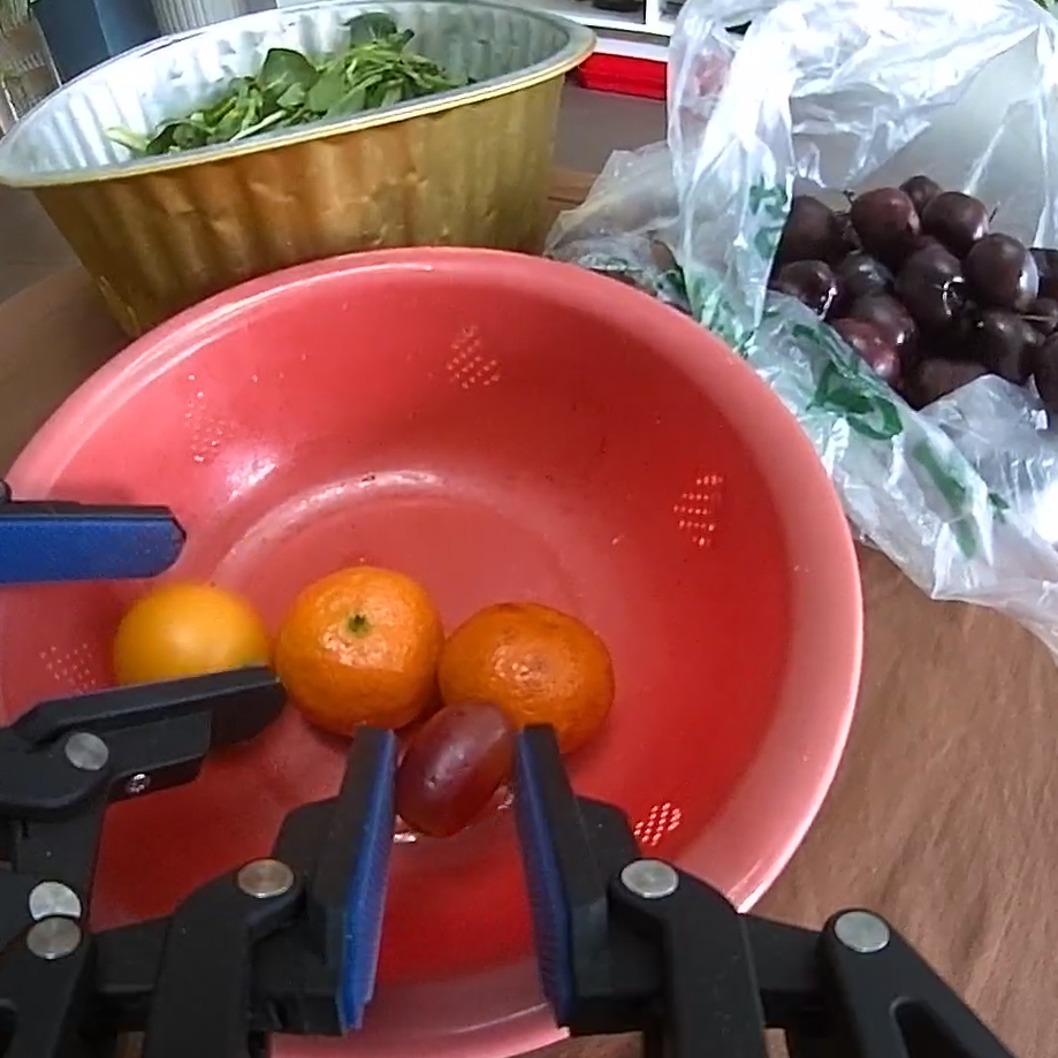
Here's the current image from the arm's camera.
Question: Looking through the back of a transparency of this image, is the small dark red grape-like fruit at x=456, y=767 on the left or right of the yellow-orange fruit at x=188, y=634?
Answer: left

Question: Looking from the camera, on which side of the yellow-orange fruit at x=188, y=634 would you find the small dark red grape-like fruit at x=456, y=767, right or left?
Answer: right

